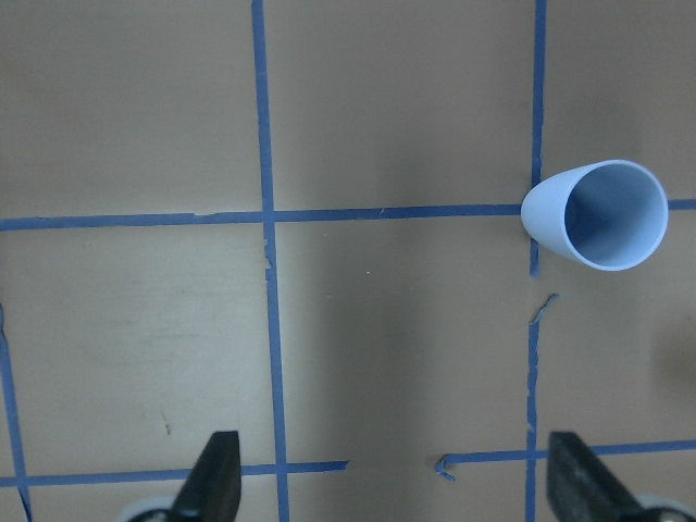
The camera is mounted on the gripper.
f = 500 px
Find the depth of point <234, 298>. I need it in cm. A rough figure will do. 45 cm
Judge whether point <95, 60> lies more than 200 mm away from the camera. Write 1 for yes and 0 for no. 1
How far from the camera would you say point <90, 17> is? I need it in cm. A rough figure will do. 41 cm
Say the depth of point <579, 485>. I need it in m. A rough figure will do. 0.12 m
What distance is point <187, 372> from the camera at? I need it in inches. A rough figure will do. 18 in
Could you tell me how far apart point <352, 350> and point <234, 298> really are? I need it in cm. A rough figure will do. 12 cm
